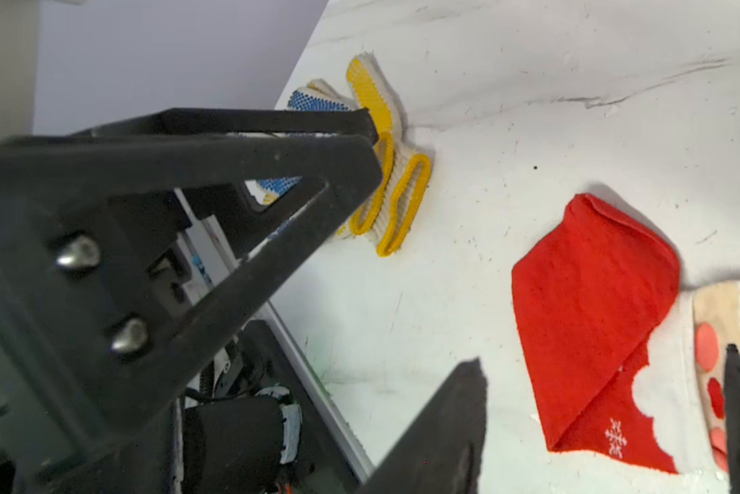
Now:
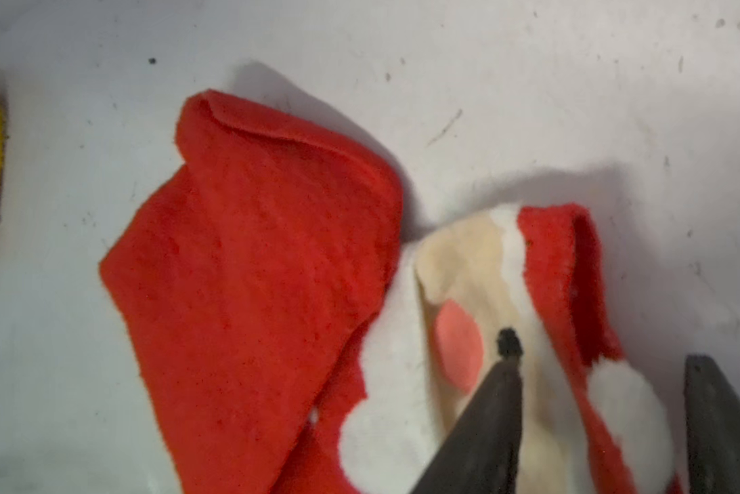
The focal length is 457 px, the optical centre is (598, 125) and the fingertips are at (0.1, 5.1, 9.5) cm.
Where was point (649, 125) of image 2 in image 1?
out of view
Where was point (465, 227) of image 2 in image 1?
[723, 286]
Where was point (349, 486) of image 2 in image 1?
[634, 408]
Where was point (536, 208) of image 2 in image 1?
out of view
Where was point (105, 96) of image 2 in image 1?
[500, 179]
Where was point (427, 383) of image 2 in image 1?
[689, 362]
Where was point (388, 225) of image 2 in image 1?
[674, 279]
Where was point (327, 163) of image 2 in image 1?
[644, 241]
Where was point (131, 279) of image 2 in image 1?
[531, 276]
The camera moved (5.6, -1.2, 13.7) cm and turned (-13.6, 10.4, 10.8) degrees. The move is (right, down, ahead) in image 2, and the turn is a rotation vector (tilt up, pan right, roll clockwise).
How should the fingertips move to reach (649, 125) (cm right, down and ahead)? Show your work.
Match in image 1: out of view, so can't triangulate
Depth by eye ≈ 10.2 cm
Right of the camera = (x − centre x) × depth / focal length = (649 − 598) × 10.2 / 457 = 1.1 cm
Down from the camera = (y − centre y) × depth / focal length = (125 − 125) × 10.2 / 457 = 0.0 cm
Offset = (right, down, depth) − fingertips = (1.1, 0.0, 10.2) − (0.1, 5.1, 9.5) = (1.0, -5.1, 0.7) cm
Between the fingers? no
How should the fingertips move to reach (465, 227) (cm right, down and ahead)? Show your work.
Match in image 1: (723, 286)
Lens distortion: small
Without the rotation = (723, 286) rotated by (13.6, -10.4, -10.8) degrees = (649, 152)
Parallax in x = 649 − 465 = 184 px
Pixels from centre = 649 − 598 = 51 px
Depth = (focal length × move right − pixels from centre × move ahead) / parallax = (457 × 5.6 − 51 × 13.7) / 184 = (2559.2 − 698.7) / 184 = 1860.5 / 184 = 10.1 cm
Right of the camera ≈ -2.9 cm
Down from the camera ≈ 2.1 cm
Offset = (right, down, depth) − fingertips = (-2.9, 2.1, 10.1) − (0.1, 5.1, 9.5) = (-3.0, -3.0, 0.6) cm
Between the fingers? no
